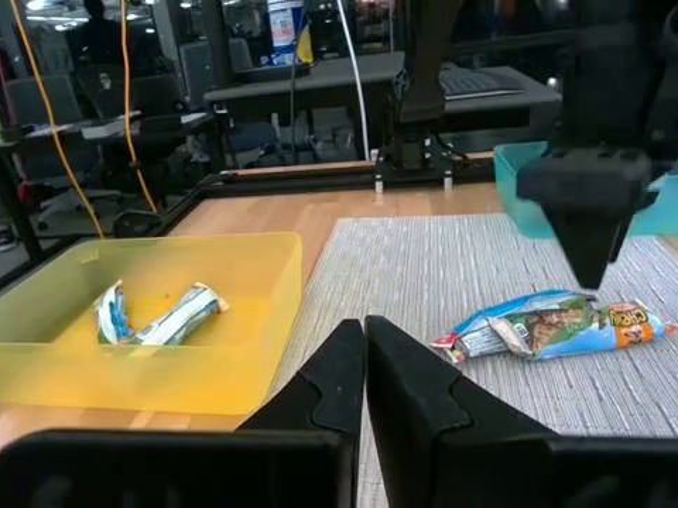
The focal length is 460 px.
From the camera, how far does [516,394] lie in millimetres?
329

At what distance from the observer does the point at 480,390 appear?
0.230 feet

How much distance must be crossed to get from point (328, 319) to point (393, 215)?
0.260 meters

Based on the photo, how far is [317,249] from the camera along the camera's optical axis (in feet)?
1.882

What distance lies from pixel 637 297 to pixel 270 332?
1.066 ft

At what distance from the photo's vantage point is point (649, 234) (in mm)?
519

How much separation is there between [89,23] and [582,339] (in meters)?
3.627

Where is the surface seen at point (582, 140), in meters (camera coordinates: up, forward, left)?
(0.068, 0.284, -0.146)

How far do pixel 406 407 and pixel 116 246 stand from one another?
471 millimetres

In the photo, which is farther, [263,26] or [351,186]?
[263,26]

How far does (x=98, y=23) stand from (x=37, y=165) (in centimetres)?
110.6

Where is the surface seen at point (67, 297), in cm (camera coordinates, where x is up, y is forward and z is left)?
(-4.4, 44.7, 27.9)

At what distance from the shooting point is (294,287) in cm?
41.7

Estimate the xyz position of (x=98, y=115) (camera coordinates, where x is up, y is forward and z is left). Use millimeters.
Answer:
(898, 2844, 1555)

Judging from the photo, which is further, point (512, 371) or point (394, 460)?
point (512, 371)

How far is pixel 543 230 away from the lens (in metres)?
0.534

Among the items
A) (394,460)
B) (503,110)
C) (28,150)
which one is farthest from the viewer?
(28,150)

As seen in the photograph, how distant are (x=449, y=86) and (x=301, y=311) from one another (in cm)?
86.1

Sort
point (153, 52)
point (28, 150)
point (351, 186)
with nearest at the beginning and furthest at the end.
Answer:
point (351, 186) < point (28, 150) < point (153, 52)

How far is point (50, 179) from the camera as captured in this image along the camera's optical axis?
10.799 feet

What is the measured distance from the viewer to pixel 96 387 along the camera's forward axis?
0.325 m

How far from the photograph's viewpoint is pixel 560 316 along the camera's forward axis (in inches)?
14.30

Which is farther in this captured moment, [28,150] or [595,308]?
[28,150]
